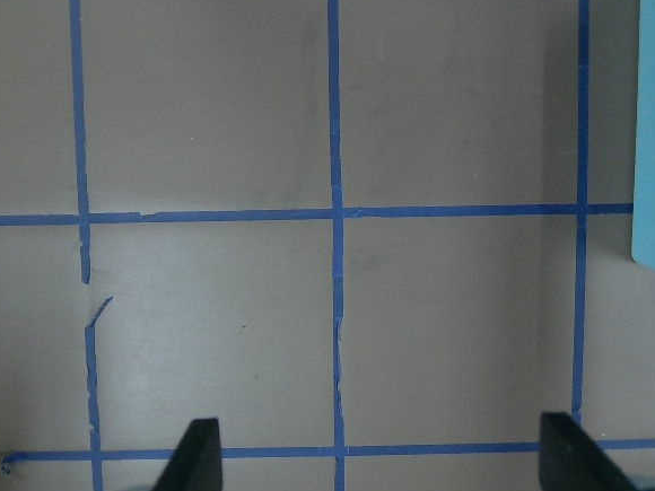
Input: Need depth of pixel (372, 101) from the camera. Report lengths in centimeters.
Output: 49.7 cm
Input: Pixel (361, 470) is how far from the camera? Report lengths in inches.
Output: 21.1 in
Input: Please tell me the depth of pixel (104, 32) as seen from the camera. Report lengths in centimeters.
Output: 49.4 cm
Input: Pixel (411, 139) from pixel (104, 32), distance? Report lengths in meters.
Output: 0.309 m
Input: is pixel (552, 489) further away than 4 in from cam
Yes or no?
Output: Yes
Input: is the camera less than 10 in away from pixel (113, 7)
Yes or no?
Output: No
